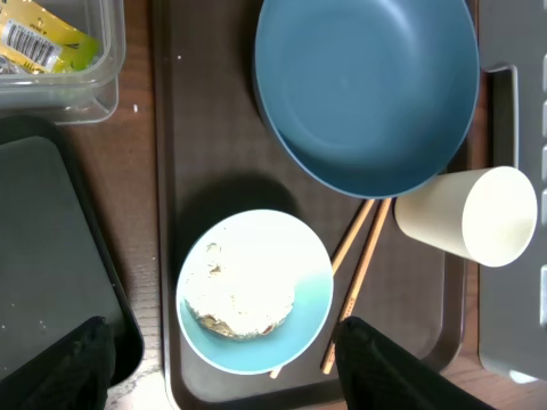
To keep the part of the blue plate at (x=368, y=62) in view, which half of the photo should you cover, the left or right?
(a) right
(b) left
(b)
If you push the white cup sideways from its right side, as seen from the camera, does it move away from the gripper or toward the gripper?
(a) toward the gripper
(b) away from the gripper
(a)
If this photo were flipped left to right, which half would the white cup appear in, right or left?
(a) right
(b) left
(b)
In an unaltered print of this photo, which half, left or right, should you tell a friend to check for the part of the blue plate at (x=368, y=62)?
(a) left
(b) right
(b)
